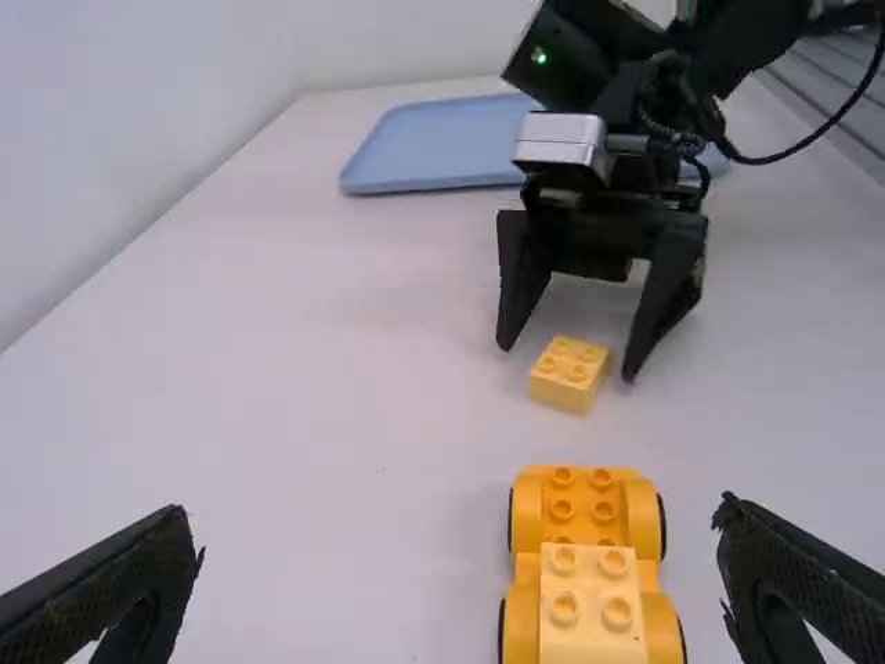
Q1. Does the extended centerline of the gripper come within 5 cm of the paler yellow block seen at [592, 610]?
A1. No

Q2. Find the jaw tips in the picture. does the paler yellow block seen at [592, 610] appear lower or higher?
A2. In the picture, the paler yellow block seen at [592, 610] appears lower than the jaw tips.

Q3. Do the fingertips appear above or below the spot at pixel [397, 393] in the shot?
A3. The fingertips appear below the spot at pixel [397, 393] in the shot.

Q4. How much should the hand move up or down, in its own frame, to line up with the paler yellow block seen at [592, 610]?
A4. Move the gripper 7.9 cm down.

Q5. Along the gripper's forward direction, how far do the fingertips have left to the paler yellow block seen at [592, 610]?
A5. 4.4 cm more.

